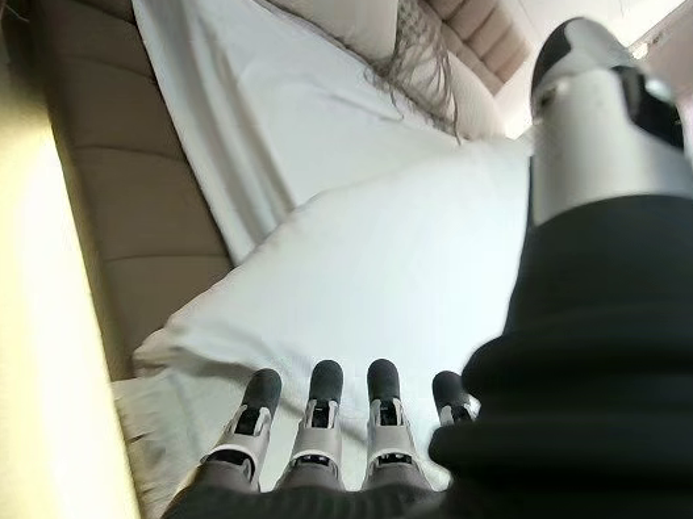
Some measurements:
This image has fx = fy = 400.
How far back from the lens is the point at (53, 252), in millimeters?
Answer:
~644 millimeters
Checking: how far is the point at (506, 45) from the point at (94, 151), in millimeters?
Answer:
~1882 millimeters
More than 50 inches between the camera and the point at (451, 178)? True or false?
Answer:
false
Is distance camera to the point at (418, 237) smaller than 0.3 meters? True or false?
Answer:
false
